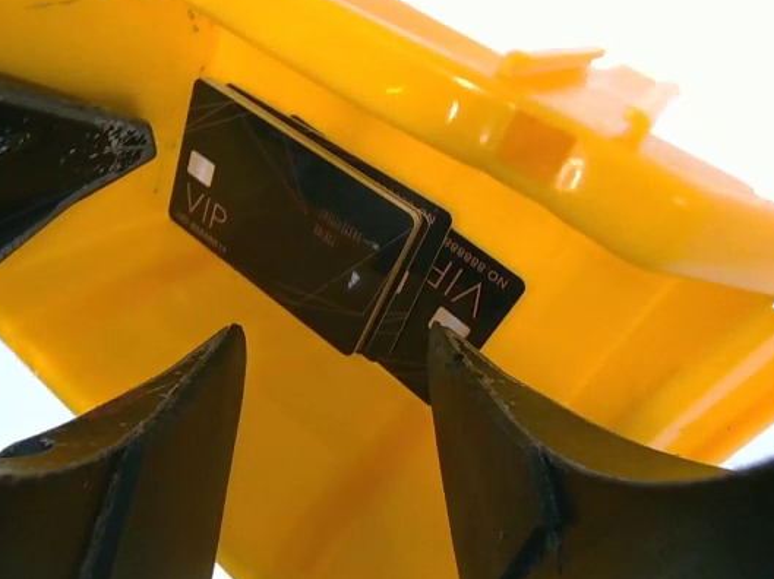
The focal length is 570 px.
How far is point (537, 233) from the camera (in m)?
0.147
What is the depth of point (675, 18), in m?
0.234
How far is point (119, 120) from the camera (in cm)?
14.5
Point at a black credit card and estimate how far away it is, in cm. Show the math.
Pixel: (310, 230)
Opposite edges: (181, 148), (390, 288)
Size in the image = √((390 - 181)² + (288 - 148)²) = 252 px
True size ≈ 7.9 cm
Distance = focal length × true size / size in the image = 570 × 7.9 / 252 = 17.9 cm
